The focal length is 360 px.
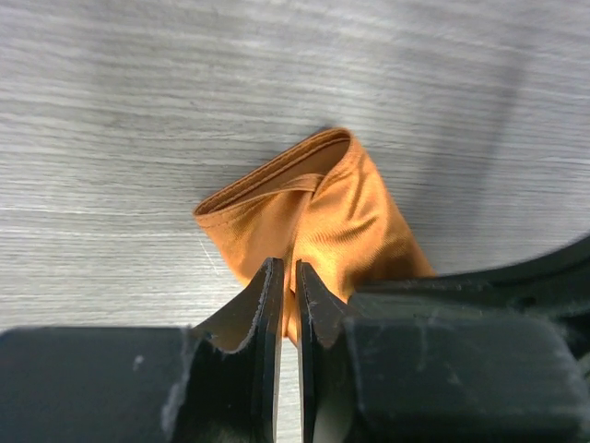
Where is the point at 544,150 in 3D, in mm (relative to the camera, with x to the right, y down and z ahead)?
(144, -42, 208)

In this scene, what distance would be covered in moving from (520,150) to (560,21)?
6.5cm

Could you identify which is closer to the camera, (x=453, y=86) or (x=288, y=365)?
(x=453, y=86)

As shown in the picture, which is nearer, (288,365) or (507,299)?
(507,299)

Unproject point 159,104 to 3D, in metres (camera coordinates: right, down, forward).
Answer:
(-0.057, -0.050, 0.151)

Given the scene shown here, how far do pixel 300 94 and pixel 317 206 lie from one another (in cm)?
5.1

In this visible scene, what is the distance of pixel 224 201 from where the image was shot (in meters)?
0.17

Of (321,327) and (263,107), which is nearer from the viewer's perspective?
(321,327)

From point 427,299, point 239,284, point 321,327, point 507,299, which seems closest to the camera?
point 321,327

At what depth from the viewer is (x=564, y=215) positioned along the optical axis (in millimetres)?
231

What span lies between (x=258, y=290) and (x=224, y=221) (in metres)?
0.07

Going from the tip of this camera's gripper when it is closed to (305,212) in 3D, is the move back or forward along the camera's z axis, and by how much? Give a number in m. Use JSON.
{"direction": "forward", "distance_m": 0.020}

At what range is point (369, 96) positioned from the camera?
17.1cm

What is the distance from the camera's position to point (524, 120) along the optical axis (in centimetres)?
19.6

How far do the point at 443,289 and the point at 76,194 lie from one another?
6.57 inches

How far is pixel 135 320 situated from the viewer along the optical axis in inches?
7.32

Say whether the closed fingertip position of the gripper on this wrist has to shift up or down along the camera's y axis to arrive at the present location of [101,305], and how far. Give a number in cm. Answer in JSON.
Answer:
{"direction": "down", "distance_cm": 2.2}

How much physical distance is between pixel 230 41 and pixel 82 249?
11.4cm

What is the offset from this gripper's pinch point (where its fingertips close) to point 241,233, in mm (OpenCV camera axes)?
(-23, -13, 26)

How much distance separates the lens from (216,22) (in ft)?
0.47

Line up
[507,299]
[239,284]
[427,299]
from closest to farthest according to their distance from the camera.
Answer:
[507,299]
[427,299]
[239,284]

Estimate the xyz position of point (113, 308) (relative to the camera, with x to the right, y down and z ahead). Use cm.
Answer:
(-9.1, 4.3, 18.0)

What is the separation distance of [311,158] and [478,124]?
94mm

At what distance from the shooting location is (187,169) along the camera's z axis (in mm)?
164

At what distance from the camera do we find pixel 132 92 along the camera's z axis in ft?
0.48

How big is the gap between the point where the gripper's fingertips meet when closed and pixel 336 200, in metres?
0.04

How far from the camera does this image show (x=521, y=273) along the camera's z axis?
0.487 ft
